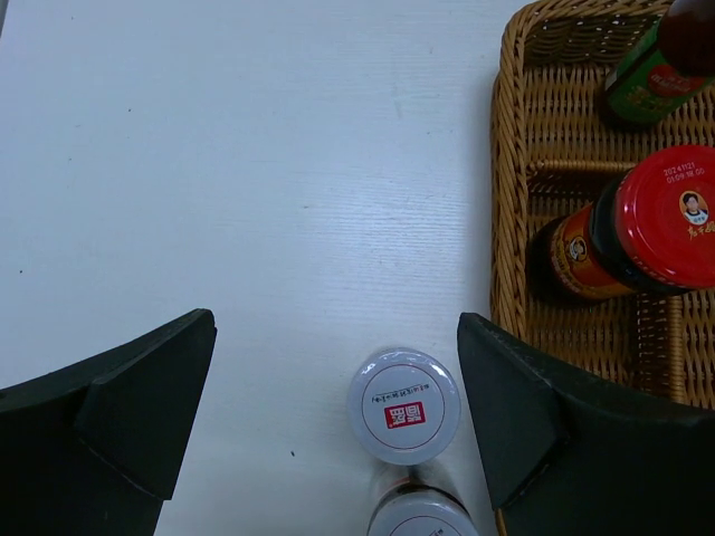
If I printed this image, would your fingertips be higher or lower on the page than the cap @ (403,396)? Higher.
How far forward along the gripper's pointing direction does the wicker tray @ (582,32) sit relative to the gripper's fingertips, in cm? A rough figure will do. 26cm.
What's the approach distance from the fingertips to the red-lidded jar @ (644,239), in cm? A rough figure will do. 5cm.
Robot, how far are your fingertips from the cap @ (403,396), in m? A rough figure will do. 0.10m.
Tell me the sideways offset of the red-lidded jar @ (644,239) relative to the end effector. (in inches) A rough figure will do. 5in to the right.
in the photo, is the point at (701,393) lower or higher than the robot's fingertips Lower.
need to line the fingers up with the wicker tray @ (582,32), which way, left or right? Right.
